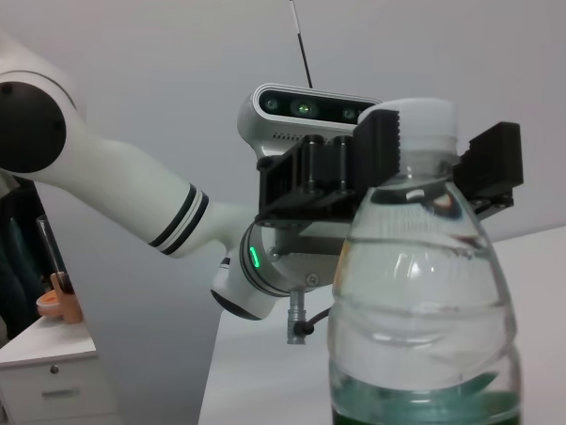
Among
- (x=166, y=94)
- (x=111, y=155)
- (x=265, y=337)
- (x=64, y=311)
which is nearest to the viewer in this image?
(x=111, y=155)

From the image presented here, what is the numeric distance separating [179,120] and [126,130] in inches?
2.87

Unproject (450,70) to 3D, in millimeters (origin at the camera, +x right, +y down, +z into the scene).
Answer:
(223, -190, 760)

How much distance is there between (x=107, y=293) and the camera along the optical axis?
2.688ft

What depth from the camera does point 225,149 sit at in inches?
31.13

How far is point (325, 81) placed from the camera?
0.766 meters

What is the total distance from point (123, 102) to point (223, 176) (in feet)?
0.541

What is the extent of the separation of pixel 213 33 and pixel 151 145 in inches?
6.80

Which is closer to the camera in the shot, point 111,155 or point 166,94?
point 111,155

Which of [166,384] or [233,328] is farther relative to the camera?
[166,384]

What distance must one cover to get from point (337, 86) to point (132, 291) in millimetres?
406

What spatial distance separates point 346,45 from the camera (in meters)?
0.754

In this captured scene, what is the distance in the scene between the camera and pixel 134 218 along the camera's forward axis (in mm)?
435

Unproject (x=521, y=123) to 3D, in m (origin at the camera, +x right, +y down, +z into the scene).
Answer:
(0.324, -0.121, 0.777)

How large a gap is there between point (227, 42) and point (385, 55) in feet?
0.688

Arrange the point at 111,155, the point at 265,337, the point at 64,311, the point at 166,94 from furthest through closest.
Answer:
the point at 64,311 → the point at 166,94 → the point at 265,337 → the point at 111,155

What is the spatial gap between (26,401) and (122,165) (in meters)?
1.387

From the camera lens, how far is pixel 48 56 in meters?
0.754

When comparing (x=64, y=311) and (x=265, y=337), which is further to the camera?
(x=64, y=311)

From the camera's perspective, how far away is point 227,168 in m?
0.798

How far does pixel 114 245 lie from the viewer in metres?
0.801

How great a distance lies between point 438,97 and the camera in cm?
76.8

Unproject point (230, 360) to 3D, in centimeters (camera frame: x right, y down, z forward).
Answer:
(-5.9, 16.8, 65.0)
